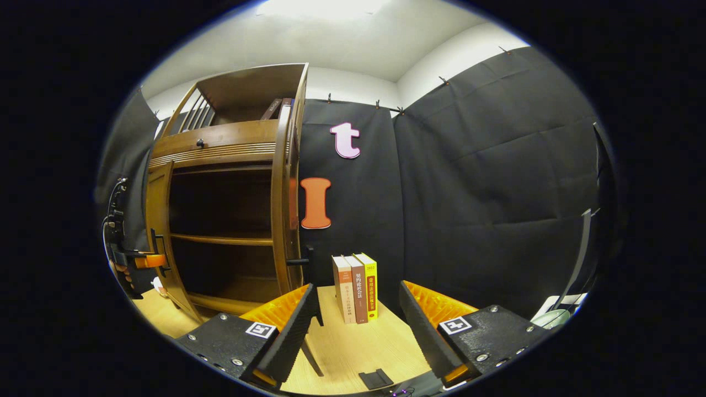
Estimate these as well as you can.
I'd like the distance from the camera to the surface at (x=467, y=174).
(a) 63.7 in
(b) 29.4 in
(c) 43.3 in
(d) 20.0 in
b
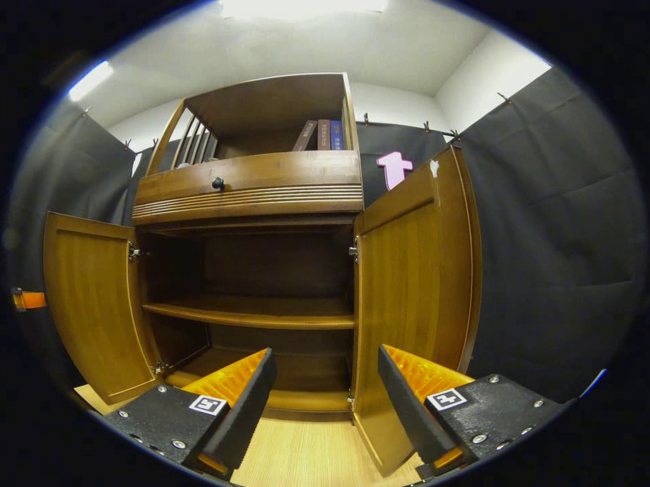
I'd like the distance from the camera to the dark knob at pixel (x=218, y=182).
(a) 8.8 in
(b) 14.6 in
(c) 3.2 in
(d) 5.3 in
b
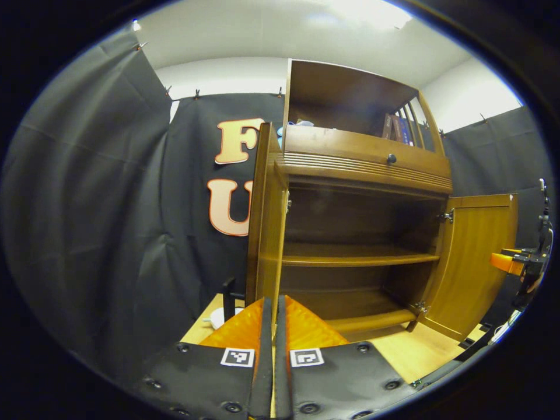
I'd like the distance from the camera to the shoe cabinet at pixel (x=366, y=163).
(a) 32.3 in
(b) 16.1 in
b
